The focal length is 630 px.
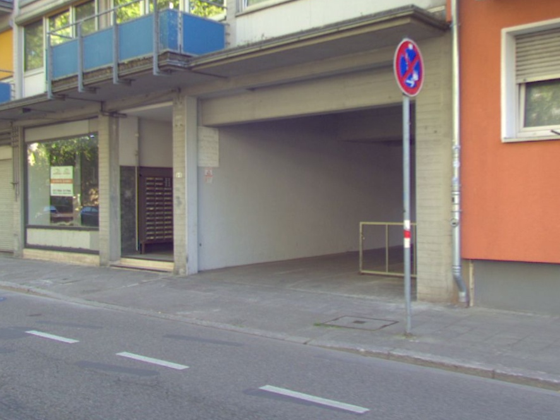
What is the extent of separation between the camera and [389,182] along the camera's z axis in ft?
58.3

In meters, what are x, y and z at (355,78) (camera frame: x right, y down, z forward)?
(1.20, -2.05, 10.07)

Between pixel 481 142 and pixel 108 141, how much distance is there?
27.7 feet

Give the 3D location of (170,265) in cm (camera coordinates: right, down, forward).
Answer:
(-222, 109, 1271)

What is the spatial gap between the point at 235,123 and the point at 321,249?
458 cm

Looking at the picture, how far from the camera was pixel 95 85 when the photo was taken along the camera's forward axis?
11588 millimetres

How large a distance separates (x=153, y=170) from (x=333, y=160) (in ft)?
14.6

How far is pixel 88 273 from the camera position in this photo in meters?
13.0

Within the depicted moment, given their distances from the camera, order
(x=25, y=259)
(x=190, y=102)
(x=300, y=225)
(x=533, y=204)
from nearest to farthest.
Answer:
(x=533, y=204) → (x=190, y=102) → (x=300, y=225) → (x=25, y=259)

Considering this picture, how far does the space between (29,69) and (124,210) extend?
523 cm

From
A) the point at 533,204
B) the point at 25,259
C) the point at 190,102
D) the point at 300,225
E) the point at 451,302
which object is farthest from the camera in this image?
the point at 25,259

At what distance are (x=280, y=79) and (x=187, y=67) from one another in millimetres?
1553

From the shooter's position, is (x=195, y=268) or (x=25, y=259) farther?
(x=25, y=259)

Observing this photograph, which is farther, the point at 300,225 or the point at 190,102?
the point at 300,225

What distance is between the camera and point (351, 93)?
10116 millimetres

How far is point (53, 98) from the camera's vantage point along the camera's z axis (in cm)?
1247

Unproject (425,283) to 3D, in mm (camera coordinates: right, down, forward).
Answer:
(2350, 1150, 10281)

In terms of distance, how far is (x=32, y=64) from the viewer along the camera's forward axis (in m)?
15.9

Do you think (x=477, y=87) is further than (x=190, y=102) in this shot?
No

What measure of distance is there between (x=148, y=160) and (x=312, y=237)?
428 centimetres

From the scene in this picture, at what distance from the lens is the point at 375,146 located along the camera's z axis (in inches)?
680

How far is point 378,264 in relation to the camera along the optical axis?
43.9ft

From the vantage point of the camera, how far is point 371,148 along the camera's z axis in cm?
1711
